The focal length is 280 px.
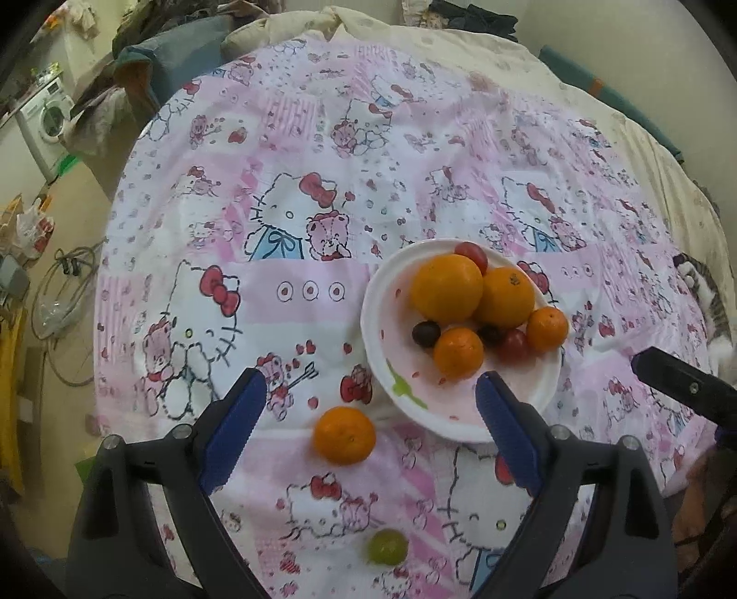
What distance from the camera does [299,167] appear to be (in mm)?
321

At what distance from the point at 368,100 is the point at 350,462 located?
485 millimetres

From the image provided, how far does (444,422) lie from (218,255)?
0.238 m

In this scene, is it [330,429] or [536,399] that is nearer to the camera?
[330,429]

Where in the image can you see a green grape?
[387,547]

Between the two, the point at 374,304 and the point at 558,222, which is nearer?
the point at 374,304

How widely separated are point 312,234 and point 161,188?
214 mm

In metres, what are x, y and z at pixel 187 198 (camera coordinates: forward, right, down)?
(0.252, -0.200, -0.107)

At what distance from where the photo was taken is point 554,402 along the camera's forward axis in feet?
0.742

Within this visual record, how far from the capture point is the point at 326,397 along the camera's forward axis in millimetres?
211

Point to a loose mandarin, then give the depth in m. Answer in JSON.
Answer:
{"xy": [344, 435], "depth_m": 0.173}

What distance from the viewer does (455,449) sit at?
0.658 ft

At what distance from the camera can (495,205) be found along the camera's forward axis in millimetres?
336

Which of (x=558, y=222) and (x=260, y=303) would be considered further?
(x=558, y=222)

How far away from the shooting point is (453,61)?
668mm

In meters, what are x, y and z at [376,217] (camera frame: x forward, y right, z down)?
(0.290, 0.006, -0.083)

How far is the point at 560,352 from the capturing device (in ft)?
0.747

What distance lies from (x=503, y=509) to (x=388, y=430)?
0.413ft

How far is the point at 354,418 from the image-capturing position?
0.182m
